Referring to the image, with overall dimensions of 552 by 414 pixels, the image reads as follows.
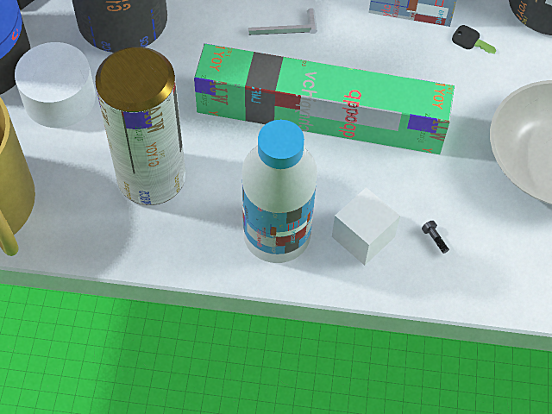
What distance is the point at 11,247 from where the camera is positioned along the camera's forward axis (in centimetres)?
71.5

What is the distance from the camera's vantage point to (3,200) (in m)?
0.736

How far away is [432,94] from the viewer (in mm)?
790

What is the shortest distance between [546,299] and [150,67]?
332 mm

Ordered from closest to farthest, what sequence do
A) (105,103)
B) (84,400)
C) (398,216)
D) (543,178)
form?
(105,103), (398,216), (543,178), (84,400)

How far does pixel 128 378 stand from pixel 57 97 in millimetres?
825

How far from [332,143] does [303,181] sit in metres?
0.141

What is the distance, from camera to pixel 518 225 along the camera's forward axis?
0.791 metres

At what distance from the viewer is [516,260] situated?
0.776 metres

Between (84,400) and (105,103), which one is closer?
(105,103)

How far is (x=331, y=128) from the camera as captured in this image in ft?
2.680

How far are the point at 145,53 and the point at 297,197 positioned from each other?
0.464ft

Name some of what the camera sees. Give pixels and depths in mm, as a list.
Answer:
- bolt (435, 235): 776 mm
- box (323, 98): 786 mm

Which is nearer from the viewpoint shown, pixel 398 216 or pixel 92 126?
pixel 398 216

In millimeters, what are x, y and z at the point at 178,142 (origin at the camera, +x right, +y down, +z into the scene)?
(-70, -46, 744)

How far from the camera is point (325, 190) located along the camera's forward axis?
80.2 centimetres

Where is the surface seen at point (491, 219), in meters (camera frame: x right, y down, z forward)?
(0.164, 0.010, 0.793)

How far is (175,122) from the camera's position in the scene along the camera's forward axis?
0.721 meters
